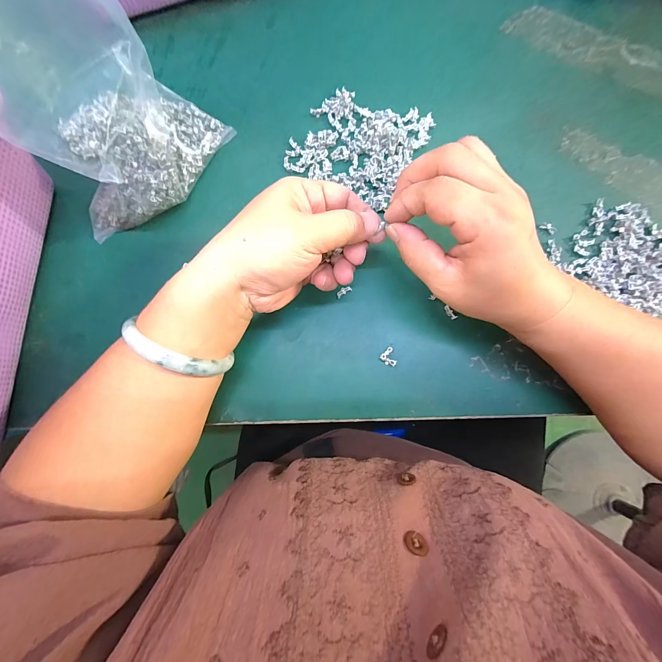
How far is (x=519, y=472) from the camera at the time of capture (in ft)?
1.46

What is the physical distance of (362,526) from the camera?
0.17 m

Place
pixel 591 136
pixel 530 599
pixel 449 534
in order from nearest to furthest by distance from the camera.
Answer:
pixel 530 599, pixel 449 534, pixel 591 136

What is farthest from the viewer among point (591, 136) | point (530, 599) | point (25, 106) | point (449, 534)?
point (591, 136)

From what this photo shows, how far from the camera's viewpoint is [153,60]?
0.29m

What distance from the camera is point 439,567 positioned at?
0.528 feet

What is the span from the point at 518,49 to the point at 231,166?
28.3 centimetres

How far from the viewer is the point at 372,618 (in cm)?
13.5

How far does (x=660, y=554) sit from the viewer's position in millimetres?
193

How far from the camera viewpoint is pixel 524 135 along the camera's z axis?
26.8 cm

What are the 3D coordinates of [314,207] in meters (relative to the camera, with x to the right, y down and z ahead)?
(-0.011, -0.078, 0.194)

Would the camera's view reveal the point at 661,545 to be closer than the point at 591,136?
Yes

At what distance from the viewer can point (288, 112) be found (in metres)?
0.28

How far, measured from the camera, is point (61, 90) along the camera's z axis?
0.738ft

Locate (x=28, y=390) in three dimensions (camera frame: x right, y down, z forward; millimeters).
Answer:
(-240, 47, 243)

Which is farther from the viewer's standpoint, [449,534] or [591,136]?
[591,136]

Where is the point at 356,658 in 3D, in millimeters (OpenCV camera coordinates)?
(10, 132, 123)

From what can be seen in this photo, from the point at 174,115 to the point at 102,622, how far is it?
0.33m

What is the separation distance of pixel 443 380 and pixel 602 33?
35.5cm

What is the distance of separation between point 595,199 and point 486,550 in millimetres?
283

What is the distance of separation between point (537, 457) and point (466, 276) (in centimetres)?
39.5

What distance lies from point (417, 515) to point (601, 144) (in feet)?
1.11
